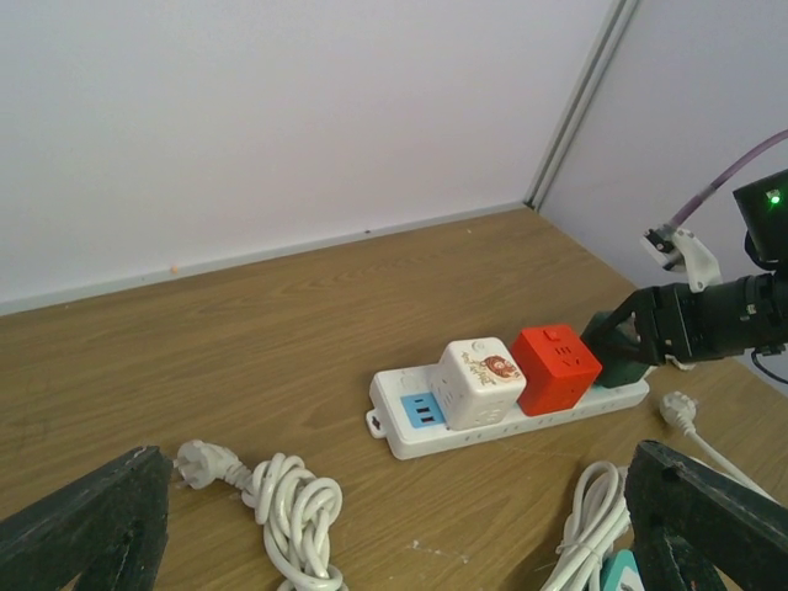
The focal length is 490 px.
- Which side of the image should the plug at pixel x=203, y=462 move toward to become horizontally centred?
= right
- The white cube at pixel x=477, y=382 is the destination. Which way should the plug be pushed: left or right?
= right
